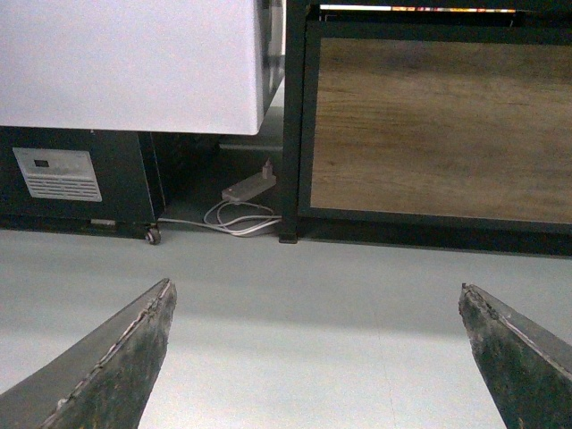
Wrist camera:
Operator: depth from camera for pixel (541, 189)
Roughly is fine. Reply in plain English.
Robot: Roughly 889 mm.
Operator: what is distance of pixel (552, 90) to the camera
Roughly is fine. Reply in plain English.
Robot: That's 768 mm.
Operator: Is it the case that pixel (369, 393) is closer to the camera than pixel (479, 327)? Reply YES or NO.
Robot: NO
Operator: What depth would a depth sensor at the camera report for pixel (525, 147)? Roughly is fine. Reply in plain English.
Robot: The camera is 837 mm from pixel (525, 147).
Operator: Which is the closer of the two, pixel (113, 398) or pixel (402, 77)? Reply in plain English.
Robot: Pixel (113, 398) is closer to the camera.
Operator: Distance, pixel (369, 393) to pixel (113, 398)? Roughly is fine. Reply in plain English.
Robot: Somewhere around 697 mm.
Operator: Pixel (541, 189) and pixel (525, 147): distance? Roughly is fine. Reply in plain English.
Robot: My estimate is 131 mm.
